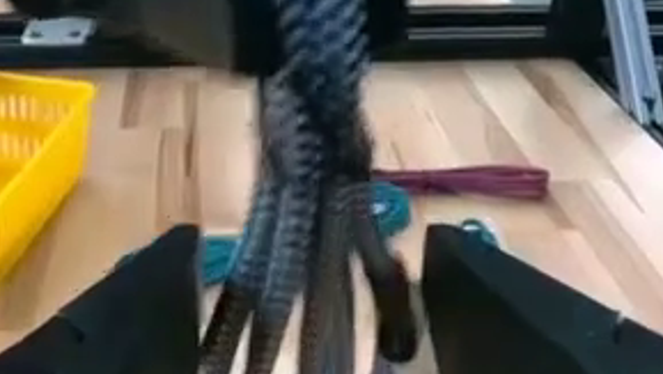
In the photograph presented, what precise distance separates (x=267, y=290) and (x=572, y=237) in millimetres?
368

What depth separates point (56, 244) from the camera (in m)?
0.393

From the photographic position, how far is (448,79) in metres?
0.597

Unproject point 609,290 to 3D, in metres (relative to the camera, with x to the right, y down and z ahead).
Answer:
(0.138, 0.051, 0.395)

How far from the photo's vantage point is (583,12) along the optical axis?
62.4 cm

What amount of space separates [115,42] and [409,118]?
0.241 meters

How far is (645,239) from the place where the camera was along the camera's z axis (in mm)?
434

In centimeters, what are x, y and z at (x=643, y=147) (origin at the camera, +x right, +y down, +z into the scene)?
(20.6, -2.7, 52.0)

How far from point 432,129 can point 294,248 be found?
44.7 centimetres

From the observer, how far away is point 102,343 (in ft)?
0.225

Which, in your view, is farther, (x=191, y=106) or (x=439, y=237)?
(x=191, y=106)

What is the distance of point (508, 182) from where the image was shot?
1.482 feet

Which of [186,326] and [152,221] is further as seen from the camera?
[152,221]

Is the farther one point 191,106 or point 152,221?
point 191,106

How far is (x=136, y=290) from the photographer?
81 millimetres

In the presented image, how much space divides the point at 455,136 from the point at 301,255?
0.444 m

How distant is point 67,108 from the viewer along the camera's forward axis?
1.417 ft

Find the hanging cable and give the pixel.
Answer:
[299, 141]
